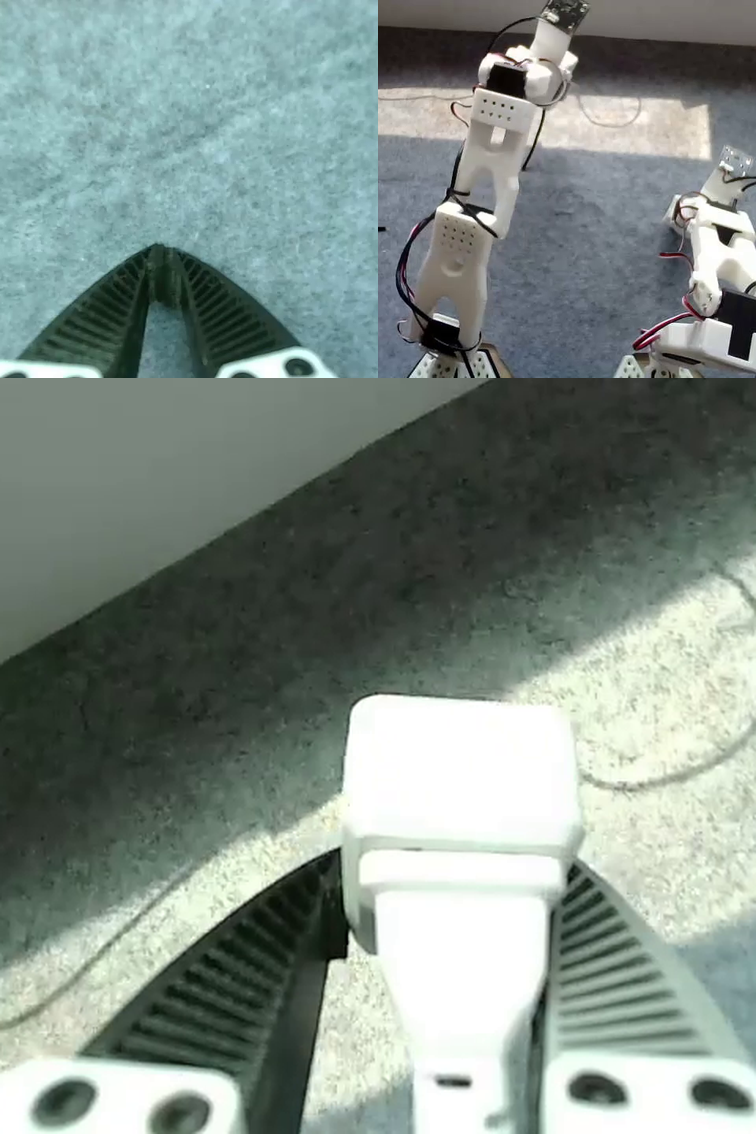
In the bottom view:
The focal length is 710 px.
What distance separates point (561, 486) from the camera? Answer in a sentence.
Point (561, 486) appears at a camera distance of 10.8 inches.

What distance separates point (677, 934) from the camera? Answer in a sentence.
Point (677, 934) appears at a camera distance of 8.7 inches.

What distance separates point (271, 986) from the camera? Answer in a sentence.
Point (271, 986) appears at a camera distance of 3.7 inches.

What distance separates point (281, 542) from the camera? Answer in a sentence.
Point (281, 542) appears at a camera distance of 11.7 inches.

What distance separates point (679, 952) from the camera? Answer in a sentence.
Point (679, 952) appears at a camera distance of 8.6 inches.

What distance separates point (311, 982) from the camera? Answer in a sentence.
Point (311, 982) appears at a camera distance of 4.0 inches.

